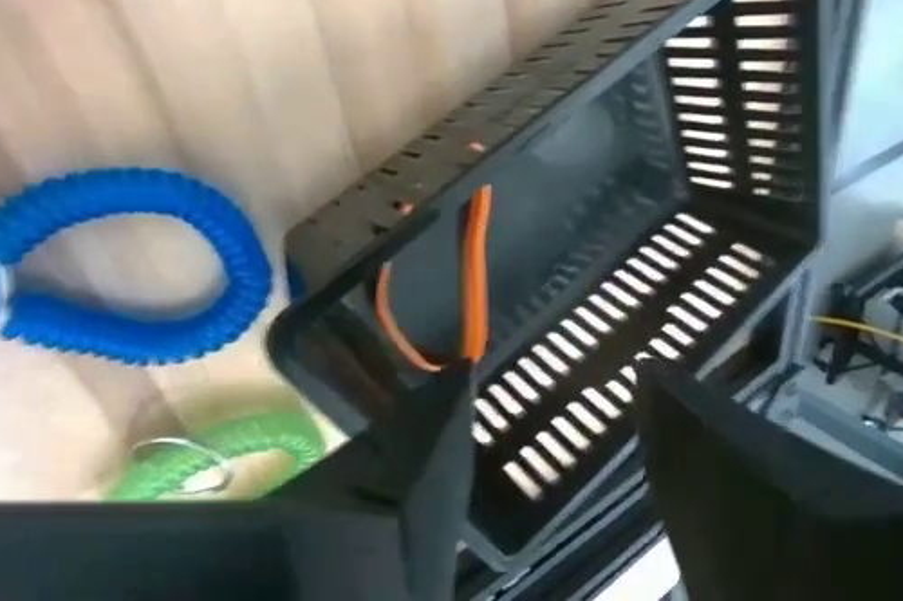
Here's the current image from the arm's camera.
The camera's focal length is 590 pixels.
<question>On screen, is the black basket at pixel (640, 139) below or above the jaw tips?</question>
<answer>In the photo, the black basket at pixel (640, 139) is above the jaw tips.</answer>
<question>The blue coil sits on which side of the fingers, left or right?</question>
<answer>Left!</answer>
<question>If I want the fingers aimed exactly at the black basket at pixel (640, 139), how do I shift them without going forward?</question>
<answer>Translate 0.03 meters to the right and 0.03 meters up.</answer>
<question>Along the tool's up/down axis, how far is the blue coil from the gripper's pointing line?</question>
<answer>Estimate: 0.03 meters up.</answer>
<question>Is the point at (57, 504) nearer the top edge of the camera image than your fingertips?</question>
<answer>No.</answer>
